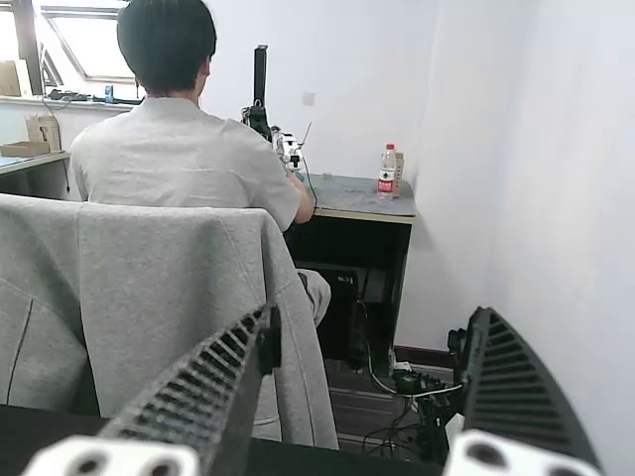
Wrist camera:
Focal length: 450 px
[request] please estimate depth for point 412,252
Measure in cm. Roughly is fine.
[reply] It's about 170 centimeters away.
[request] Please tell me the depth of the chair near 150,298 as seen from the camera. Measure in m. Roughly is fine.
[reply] Maybe 0.65 meters.
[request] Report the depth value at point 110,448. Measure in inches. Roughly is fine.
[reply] Somewhere near 3 inches.
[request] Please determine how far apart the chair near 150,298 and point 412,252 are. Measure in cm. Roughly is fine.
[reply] About 121 centimeters.
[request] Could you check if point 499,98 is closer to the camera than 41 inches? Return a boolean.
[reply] false
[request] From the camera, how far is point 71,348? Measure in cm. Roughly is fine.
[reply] I'd say 69 centimeters.
